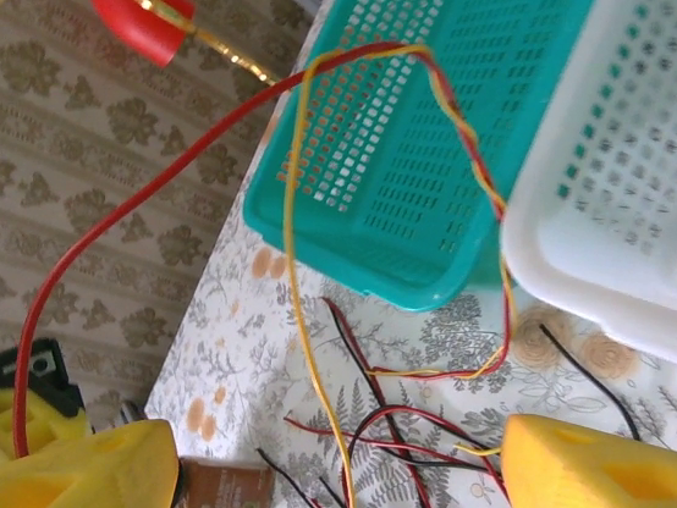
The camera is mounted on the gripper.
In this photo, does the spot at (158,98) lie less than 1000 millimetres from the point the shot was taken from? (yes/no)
Yes.

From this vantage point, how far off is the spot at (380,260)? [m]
0.335 metres.

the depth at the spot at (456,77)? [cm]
43.5 centimetres.

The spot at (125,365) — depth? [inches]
29.1 inches.

